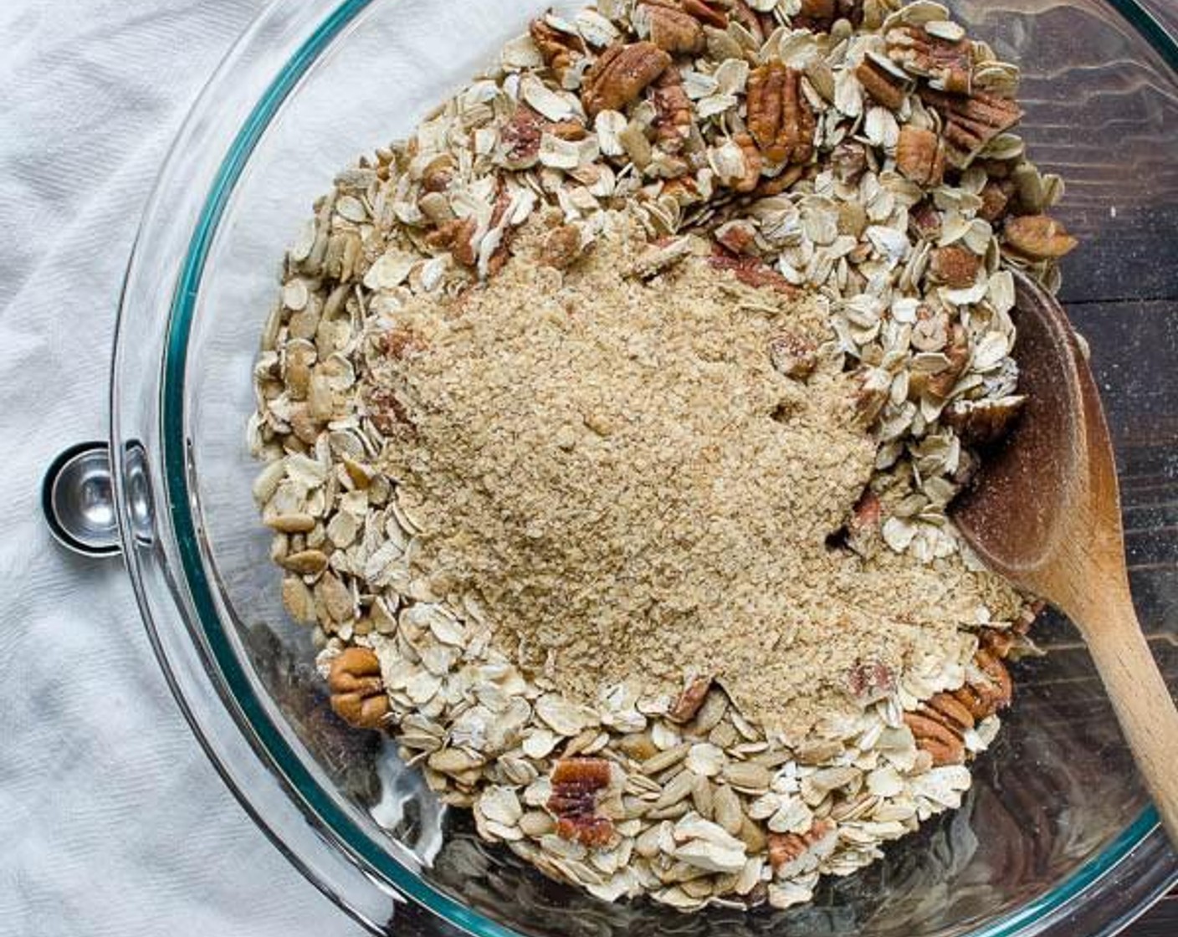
### Hey, how wide's the pile of brown powder, in cm?
About 10.1 centimeters, judging by the image.

### Tell me how wide the pecan piece at pixel [780, 115] is. In cm, please.
1.5 centimeters or so.

### How far does the pile of brown powder lie from the point of view of this shot, in cm?
The pile of brown powder sits about 54.6 centimeters away.

### So how long's the pile of brown powder, in cm?
14.7 centimeters end to end.

